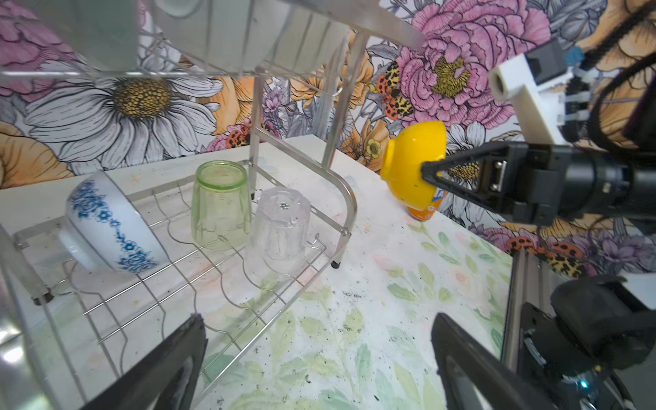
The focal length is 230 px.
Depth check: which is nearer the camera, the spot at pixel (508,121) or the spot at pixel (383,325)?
spot at pixel (383,325)
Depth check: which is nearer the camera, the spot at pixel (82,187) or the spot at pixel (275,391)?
spot at pixel (82,187)
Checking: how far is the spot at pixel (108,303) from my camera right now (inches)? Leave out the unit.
11.1
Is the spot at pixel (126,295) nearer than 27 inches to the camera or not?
yes
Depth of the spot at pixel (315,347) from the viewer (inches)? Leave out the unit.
11.8
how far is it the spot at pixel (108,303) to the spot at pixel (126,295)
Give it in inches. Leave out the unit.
0.7
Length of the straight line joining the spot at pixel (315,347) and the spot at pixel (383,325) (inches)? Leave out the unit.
4.4
